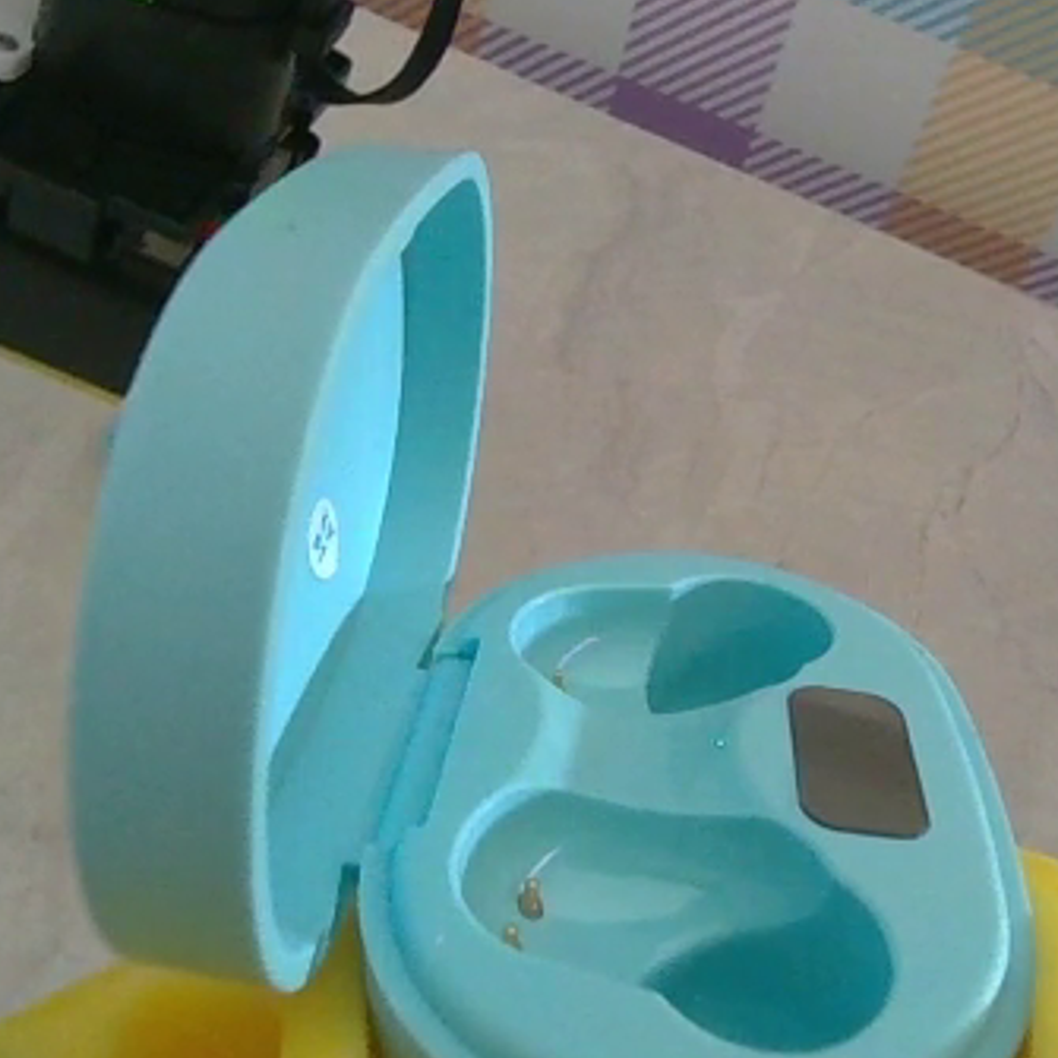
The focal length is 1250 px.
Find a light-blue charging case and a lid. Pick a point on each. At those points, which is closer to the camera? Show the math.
Light-blue charging case: at (661, 825), depth ≈ 7.5 cm
Lid: at (282, 506), depth ≈ 5.3 cm
Compare the depths: 5.3 < 7.5
Answer: lid
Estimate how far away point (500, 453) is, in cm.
44.4
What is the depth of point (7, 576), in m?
0.352
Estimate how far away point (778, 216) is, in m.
0.624
